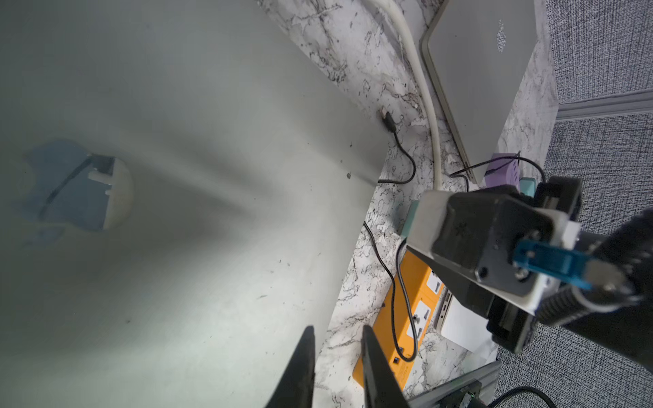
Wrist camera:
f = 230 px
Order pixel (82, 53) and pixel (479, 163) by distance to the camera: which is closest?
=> pixel (82, 53)
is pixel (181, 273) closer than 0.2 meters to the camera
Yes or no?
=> Yes.
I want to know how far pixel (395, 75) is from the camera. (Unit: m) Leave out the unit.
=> 0.201
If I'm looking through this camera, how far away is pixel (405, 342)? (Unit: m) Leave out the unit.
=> 0.217
